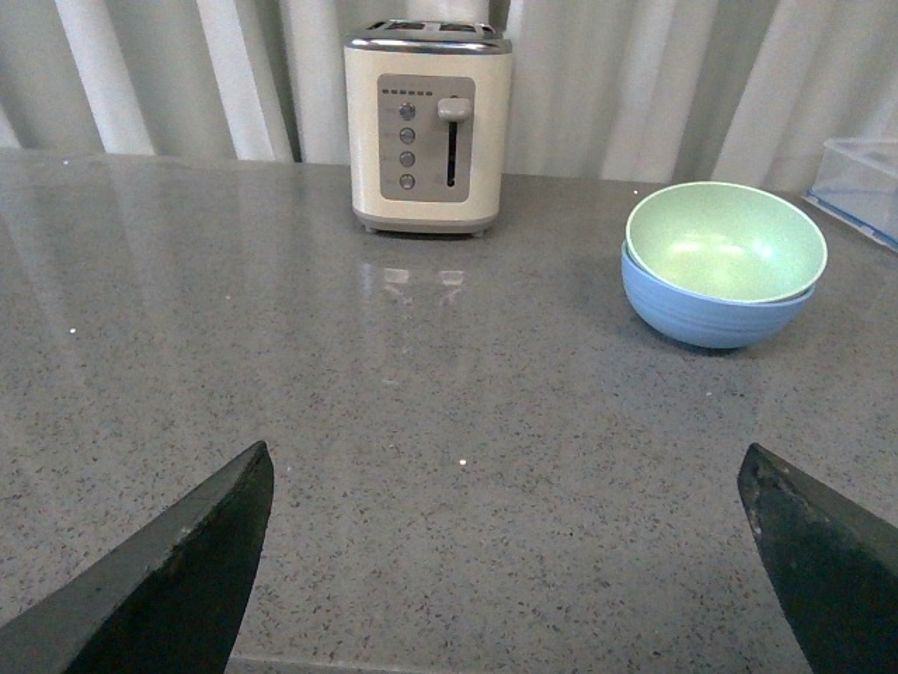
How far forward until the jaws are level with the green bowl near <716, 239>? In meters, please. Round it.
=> 0.36 meters
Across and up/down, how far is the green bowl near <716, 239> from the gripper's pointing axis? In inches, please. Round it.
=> 8 inches to the right, then 3 inches down
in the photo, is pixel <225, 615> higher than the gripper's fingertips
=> no
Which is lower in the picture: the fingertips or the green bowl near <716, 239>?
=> the fingertips
